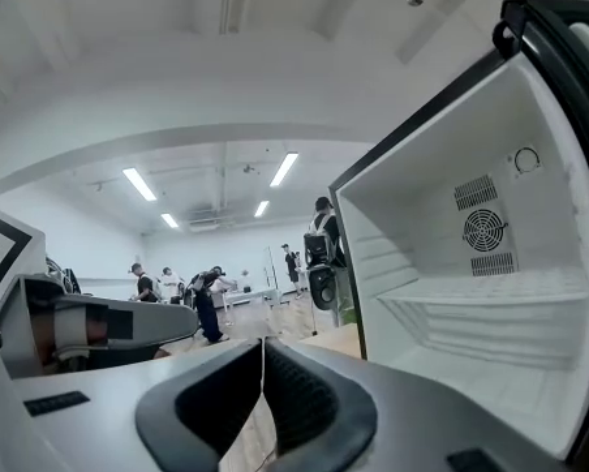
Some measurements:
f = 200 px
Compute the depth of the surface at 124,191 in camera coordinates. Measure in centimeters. 270.9 cm
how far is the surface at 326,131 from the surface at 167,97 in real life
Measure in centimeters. 133.3 cm
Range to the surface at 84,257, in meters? 2.168 m
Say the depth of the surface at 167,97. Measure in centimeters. 110.8 cm
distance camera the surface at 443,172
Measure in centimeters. 35.7 cm
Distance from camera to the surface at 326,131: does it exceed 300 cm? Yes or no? no
